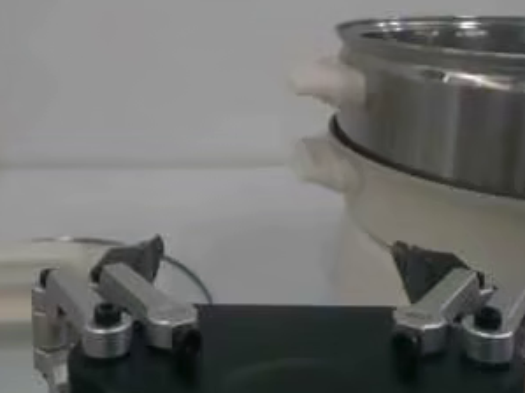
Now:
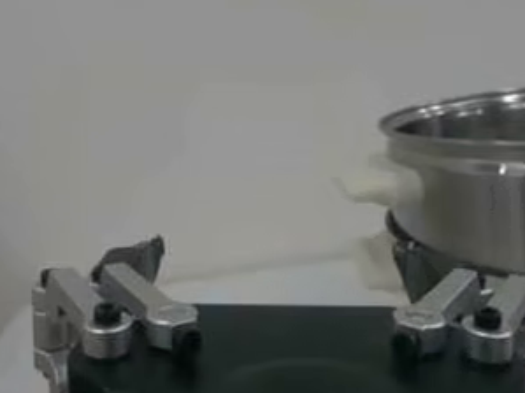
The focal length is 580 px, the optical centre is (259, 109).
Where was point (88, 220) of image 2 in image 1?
[41, 97]
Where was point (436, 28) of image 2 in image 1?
out of view
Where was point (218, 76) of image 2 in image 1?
out of view
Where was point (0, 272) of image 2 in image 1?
out of view
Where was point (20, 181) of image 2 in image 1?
out of view
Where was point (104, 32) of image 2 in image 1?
out of view
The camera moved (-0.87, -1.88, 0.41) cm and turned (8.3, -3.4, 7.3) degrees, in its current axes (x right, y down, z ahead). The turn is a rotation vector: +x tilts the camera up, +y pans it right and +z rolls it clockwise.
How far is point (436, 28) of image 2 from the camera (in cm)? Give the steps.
Match in image 1: out of view, so can't triangulate
Estimated depth ≈ 71.8 cm
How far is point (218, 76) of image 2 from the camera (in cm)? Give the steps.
Match in image 1: out of view, so can't triangulate
Estimated depth ≈ 72.9 cm
